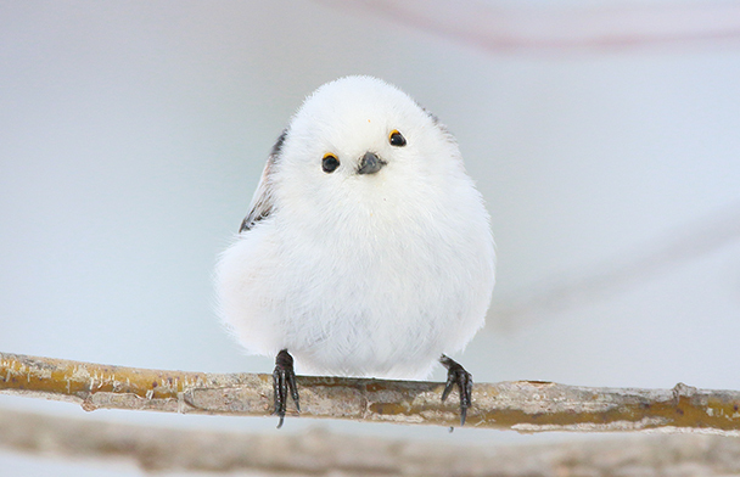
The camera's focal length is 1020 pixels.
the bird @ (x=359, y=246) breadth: 52 mm
